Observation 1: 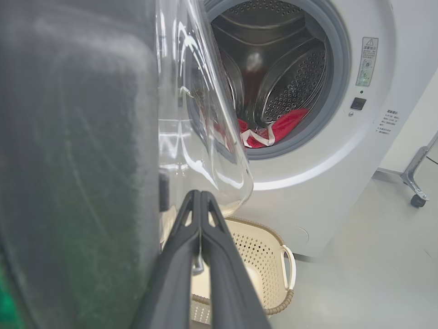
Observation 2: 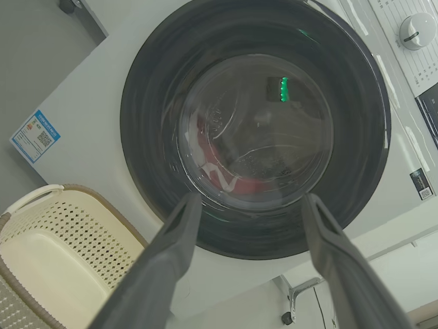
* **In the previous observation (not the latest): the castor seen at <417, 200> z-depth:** 40.9 inches
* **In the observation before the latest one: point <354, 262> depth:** 27.6 inches
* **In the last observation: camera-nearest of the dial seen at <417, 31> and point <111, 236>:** The dial seen at <417, 31>
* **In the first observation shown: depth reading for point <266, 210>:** 22.5 inches
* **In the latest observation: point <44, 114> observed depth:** 21.4 inches
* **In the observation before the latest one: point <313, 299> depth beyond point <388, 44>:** 7.7 inches
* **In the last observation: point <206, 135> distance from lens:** 20.5 inches
